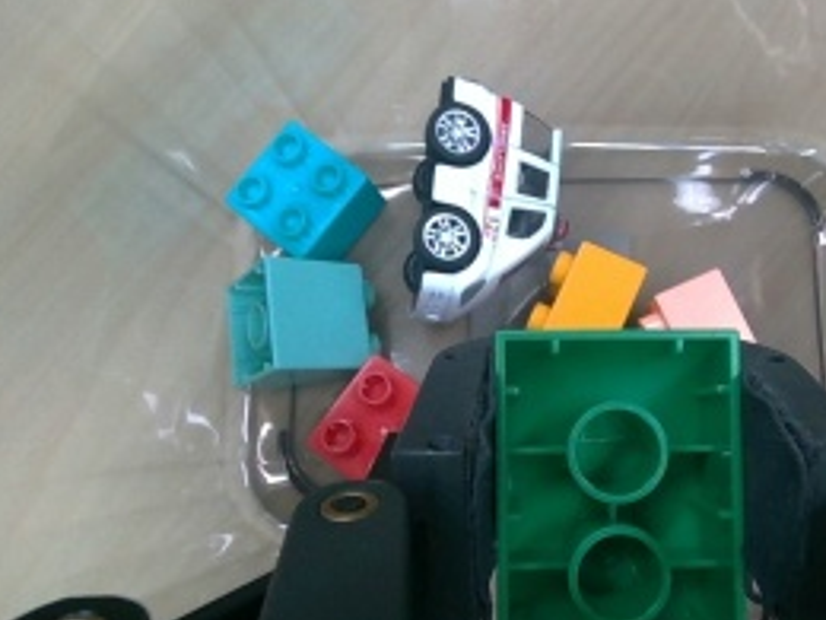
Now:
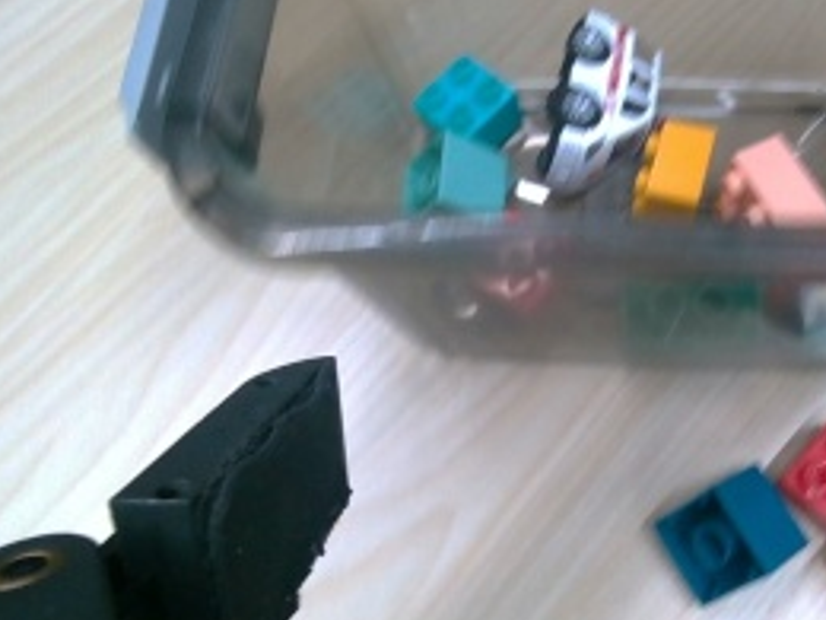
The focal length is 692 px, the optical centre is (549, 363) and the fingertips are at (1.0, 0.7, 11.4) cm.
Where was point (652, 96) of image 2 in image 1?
[552, 196]
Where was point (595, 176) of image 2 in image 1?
[480, 303]
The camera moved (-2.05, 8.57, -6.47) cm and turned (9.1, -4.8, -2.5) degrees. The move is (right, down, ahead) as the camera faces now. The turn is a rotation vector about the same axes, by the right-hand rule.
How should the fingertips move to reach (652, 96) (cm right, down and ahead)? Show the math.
Match in image 1: (552, 196)
Lens distortion: small
Corrected for the turn = (552, 196) rotated by (-9.1, 4.8, 2.5) degrees = (614, 310)
Shift in y = 310 - 96 = 214 px
Pixels from centre = 310 - 363 = -53 px
Depth = (focal length · move down - pixels from centre · move ahead) / shift = (692 · 8.57 - (-53) · (-6.47)) / 214 = (5930.44 - 342.91) / 214 = 5587.53 / 214 = 26.1 cm
Right of the camera = (x - centre x) · depth / focal length = (652 - 549) · 26.1 / 692 = 3.9 cm
Down from the camera = (y - centre y) · depth / focal length = (96 - 363) · 26.1 / 692 = -10.1 cm
Offset = (right, down, depth) - fingertips = (3.9, -10.1, 26.1) - (1.0, 0.7, 11.4) = (2.9, -10.8, 14.7) cm
Between the fingers? no
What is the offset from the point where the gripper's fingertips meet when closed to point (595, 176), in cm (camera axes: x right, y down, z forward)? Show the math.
Match in image 1: (480, 303)
Lens distortion: small
Corrected for the turn = (480, 303) rotated by (-9.1, 4.8, 2.5) degrees = (539, 412)
Shift in y = 412 - 176 = 236 px
Pixels from centre = 412 - 363 = 49 px
Depth = (focal length · move down - pixels from centre · move ahead) / shift = (692 · 8.57 - 49 · (-6.47)) / 236 = (5930.44 - (-317.03)) / 236 = 6247.47 / 236 = 26.5 cm
Right of the camera = (x - centre x) · depth / focal length = (595 - 549) · 26.5 / 692 = 1.8 cm
Down from the camera = (y - centre y) · depth / focal length = (176 - 363) · 26.5 / 692 = -7.2 cm
Offset = (right, down, depth) - fingertips = (1.8, -7.2, 26.5) - (1.0, 0.7, 11.4) = (0.8, -7.9, 15.1) cm
Between the fingers? no
